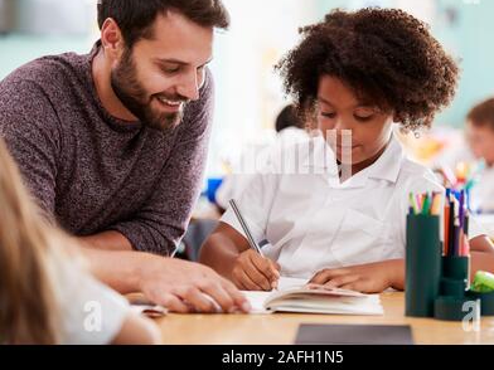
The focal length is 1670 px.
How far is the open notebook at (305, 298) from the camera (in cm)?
217.0
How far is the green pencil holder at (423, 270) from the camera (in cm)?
215.1
